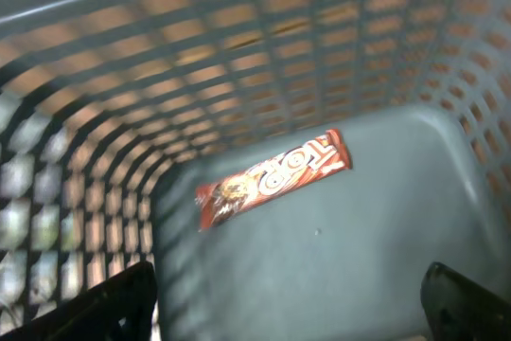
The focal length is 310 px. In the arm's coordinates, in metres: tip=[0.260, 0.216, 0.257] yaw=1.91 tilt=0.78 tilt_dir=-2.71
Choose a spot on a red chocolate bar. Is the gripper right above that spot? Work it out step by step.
Red chocolate bar: at (300, 166)
Where the gripper would land: (306, 275)
Gap right in the picture ≈ -0.005 m
Gap up in the picture ≈ 0.114 m
Picture right, in the arm's axes = (cos(yaw), sin(yaw)) = (cos(1.91), sin(1.91)) = (-0.333, 0.943)
Picture up, in the arm's axes = (-sin(yaw), cos(yaw)) = (-0.943, -0.333)
Move = gap right × picture right + gap up × picture up = -0.005 × (-0.333, 0.943) + 0.114 × (-0.943, -0.333) = (-0.106, -0.043) m
Goal = tip + move = (0.260, 0.216) + (-0.106, -0.043) = (0.154, 0.173) m
Distance to move = √((-0.106)² + (-0.043)²) = 0.114 m
Lined up (within 0.02 m)? 0.114 ≥ 0.02, so no
